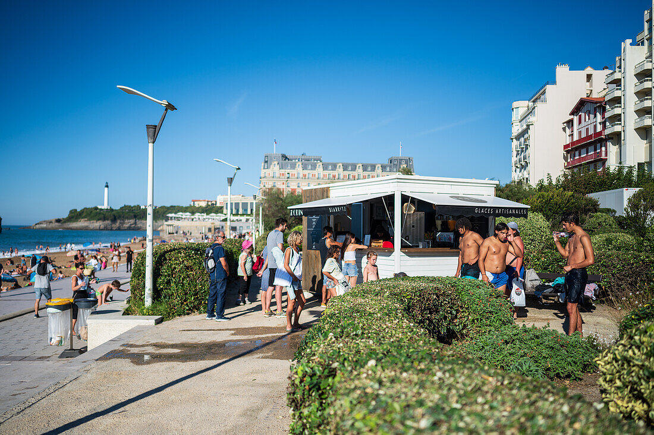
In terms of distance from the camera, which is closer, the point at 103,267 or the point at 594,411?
the point at 594,411

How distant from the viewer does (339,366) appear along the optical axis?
2250 millimetres

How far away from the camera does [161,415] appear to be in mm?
3879

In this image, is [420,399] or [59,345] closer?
[420,399]

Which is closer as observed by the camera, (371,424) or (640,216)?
(371,424)

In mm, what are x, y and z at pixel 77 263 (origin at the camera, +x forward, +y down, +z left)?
(13875, 1521, 8235)

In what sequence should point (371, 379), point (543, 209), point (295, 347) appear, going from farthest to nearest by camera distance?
point (543, 209) → point (295, 347) → point (371, 379)

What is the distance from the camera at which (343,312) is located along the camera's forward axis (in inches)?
144

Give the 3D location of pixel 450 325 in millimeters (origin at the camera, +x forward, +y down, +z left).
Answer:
(5027, 1291, -1476)

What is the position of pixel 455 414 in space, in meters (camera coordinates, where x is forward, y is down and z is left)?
(1.60, 0.75, -0.49)

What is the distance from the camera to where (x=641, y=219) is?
52.1 feet

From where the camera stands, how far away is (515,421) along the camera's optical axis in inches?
60.9

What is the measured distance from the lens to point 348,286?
798cm

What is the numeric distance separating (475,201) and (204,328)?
6.29 metres

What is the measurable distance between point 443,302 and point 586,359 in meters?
1.56

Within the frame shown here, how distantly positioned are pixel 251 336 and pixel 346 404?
17.5 feet

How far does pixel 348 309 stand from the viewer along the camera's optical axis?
3824 mm

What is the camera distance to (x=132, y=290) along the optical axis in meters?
8.45

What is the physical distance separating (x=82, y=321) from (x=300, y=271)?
3.91 meters

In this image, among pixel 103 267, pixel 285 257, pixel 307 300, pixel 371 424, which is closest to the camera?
pixel 371 424

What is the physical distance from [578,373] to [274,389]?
3.18m

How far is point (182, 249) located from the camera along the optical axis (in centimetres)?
877

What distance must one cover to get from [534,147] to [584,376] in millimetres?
57852
